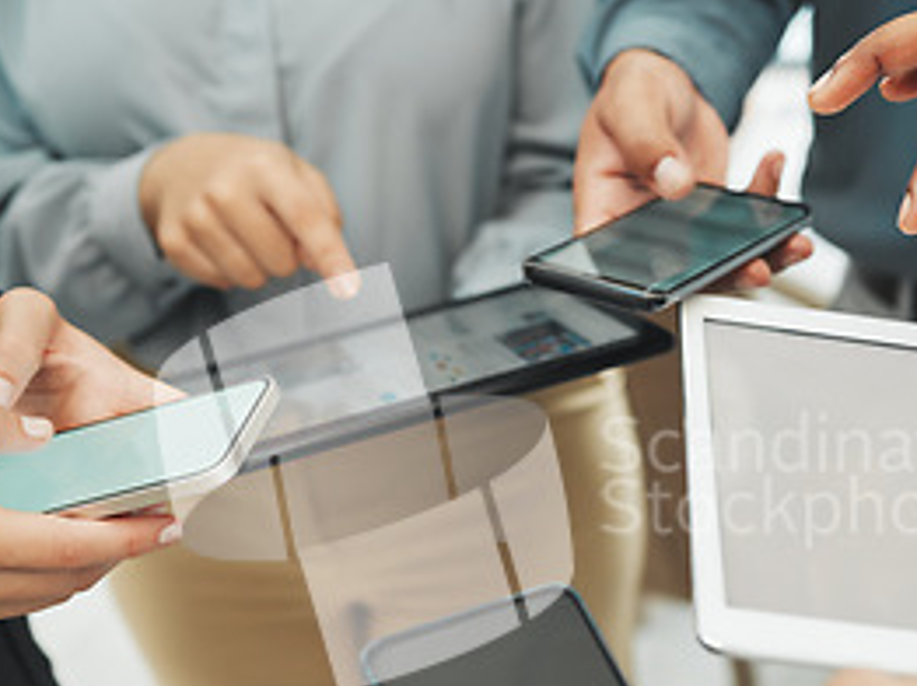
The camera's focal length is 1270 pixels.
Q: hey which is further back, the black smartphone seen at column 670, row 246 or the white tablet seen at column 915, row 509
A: The black smartphone
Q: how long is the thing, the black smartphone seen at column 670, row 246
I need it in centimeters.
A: Roughly 14.0 cm
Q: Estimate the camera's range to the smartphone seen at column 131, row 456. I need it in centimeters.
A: Roughly 53.7 cm
